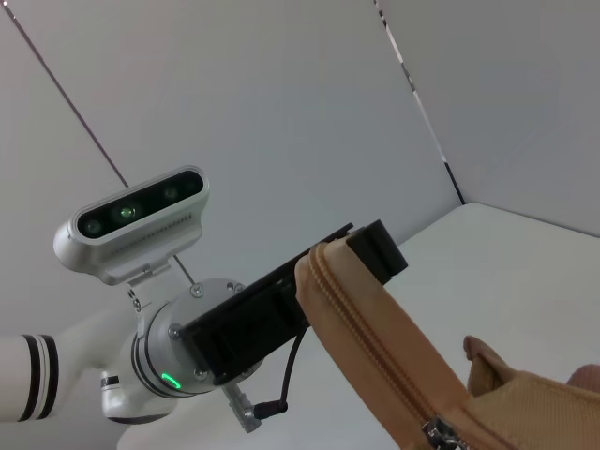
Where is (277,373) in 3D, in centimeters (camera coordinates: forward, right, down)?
(70.3, -3.7, 18.3)

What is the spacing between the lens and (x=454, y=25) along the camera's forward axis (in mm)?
666

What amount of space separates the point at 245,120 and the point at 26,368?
456 millimetres

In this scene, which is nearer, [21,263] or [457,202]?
[21,263]

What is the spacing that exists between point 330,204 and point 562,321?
0.370 m

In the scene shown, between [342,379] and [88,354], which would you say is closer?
[88,354]

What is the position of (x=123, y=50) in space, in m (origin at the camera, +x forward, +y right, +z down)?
(0.696, -0.223, -0.214)

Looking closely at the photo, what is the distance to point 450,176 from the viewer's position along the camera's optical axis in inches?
34.05

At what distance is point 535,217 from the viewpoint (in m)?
0.718

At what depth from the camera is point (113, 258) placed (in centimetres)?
32.6

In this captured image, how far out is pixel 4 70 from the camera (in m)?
0.663

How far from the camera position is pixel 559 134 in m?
0.599

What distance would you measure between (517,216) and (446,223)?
4.18 inches

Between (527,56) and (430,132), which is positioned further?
(430,132)

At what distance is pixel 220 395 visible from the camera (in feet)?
2.382

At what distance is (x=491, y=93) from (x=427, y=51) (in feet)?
0.393

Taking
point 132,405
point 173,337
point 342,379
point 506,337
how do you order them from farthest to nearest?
1. point 342,379
2. point 506,337
3. point 132,405
4. point 173,337

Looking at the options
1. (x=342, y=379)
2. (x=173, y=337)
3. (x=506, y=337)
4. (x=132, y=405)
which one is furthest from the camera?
(x=342, y=379)

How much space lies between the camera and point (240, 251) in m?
0.800

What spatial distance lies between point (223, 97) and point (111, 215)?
1.495ft

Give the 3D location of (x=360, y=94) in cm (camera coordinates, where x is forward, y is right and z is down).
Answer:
(80.1, 7.5, -18.6)

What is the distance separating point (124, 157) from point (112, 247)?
1.429 feet

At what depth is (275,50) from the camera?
75.2 centimetres
